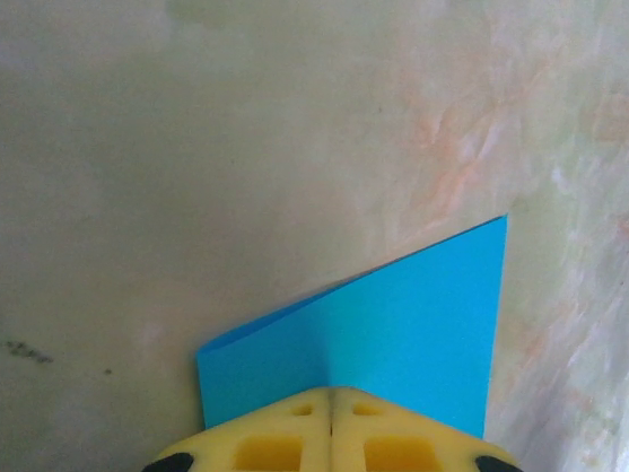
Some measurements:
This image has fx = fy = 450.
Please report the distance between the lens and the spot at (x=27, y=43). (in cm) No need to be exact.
5 centimeters.
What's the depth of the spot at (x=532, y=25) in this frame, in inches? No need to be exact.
4 inches.
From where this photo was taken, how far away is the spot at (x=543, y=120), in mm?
131 millimeters.
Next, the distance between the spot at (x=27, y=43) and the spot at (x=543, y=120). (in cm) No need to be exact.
13 centimeters.
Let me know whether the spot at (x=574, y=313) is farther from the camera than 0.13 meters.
Yes.
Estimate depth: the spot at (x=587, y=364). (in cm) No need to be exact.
23 centimeters.
